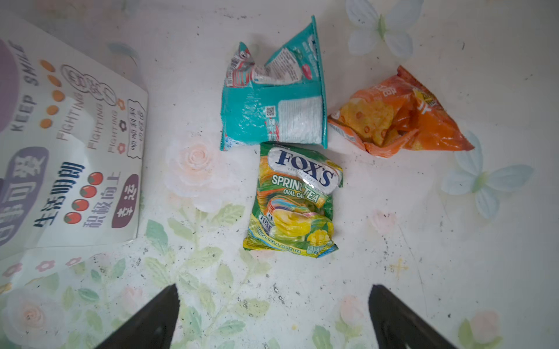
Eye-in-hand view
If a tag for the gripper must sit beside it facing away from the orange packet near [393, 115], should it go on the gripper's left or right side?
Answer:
left
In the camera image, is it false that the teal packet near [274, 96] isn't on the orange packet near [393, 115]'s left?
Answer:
yes
